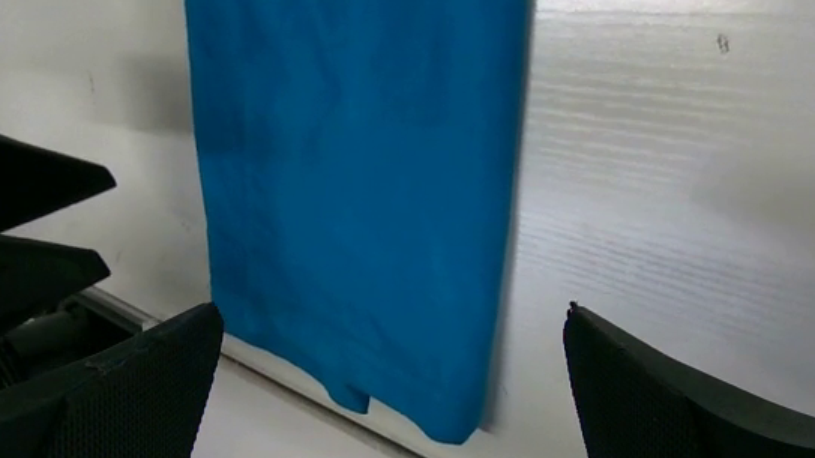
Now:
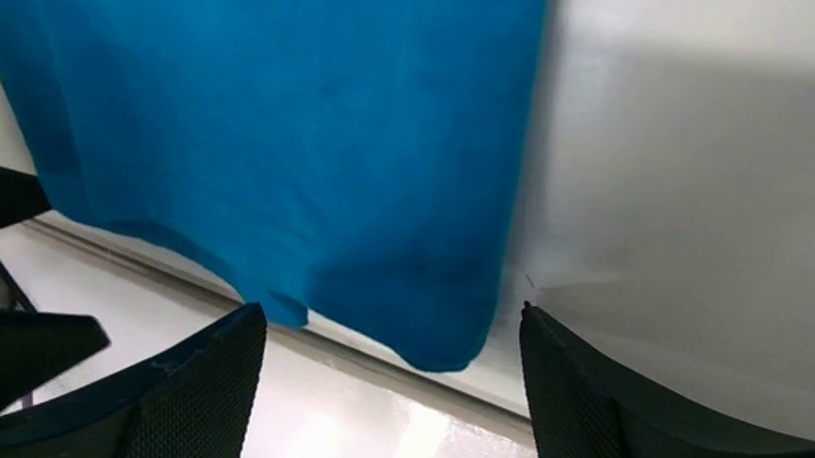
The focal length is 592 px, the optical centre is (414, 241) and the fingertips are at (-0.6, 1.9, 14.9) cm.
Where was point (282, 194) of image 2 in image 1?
[365, 322]
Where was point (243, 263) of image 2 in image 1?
[331, 366]
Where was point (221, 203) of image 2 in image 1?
[326, 325]
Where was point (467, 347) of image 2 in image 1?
[467, 421]
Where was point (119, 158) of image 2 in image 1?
[269, 292]
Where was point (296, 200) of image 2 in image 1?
[373, 326]
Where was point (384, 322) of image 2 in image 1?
[413, 401]
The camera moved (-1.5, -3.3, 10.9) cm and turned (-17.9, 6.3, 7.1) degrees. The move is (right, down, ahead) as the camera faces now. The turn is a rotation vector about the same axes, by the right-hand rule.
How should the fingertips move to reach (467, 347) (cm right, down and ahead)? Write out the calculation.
Same point in image 1: (467, 421)
Lens distortion: small
Without the rotation = (467, 421) rotated by (17.9, -6.3, -7.1) degrees = (410, 227)
Disparity in y = 227 - 347 = -120 px
Pixels from centre = 227 - 241 = -14 px
Depth = (focal length * move down - pixels from centre * move ahead) / disparity = (592 * (-3.3) - (-14) * 10.9) / (-120) = (-1953.6 - (-152.6)) / (-120) = -1801 / (-120) = 15.0 cm
Right of the camera = (x - centre x) * depth / focal length = (467 - 414) * 15.0 / 592 = 1.3 cm
Down from the camera = (y - centre y) * depth / focal length = (347 - 241) * 15.0 / 592 = 2.7 cm
From the fingertips = (right, down, depth) - fingertips = (1.3, 2.7, 15.0) - (-0.6, 1.9, 14.9) = (1.9, 0.8, 0.1) cm
If I closed now, would that point be between the fingertips? yes
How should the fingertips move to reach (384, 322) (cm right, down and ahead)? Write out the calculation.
Same point in image 1: (413, 401)
Lens distortion: small
Without the rotation = (413, 401) rotated by (17.9, -6.3, -7.1) degrees = (356, 216)
Disparity in y = 216 - 322 = -106 px
Pixels from centre = 216 - 241 = -25 px
Depth = (focal length * move down - pixels from centre * move ahead) / disparity = (592 * (-3.3) - (-25) * 10.9) / (-106) = (-1953.6 - (-272.5)) / (-106) = -1681.1 / (-106) = 15.9 cm
Right of the camera = (x - centre x) * depth / focal length = (384 - 414) * 15.9 / 592 = -0.8 cm
Down from the camera = (y - centre y) * depth / focal length = (322 - 241) * 15.9 / 592 = 2.2 cm
From the fingertips = (right, down, depth) - fingertips = (-0.8, 2.2, 15.9) - (-0.6, 1.9, 14.9) = (-0.2, 0.3, 1.0) cm
If I closed now, would that point be between the fingertips? yes
